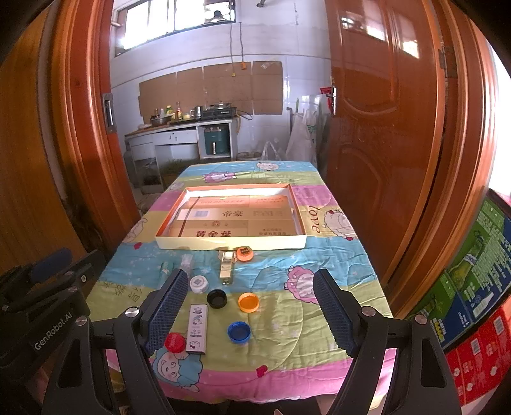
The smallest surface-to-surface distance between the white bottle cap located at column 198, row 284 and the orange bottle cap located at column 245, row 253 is 2.9 inches.
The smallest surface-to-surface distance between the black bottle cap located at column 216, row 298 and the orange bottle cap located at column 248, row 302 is 0.7 inches.
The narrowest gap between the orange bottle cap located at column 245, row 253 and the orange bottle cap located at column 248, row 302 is 3.0 inches.
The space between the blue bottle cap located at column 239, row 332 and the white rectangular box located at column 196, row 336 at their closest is 1.2 inches.
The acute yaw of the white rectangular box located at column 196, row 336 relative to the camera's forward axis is 4°.
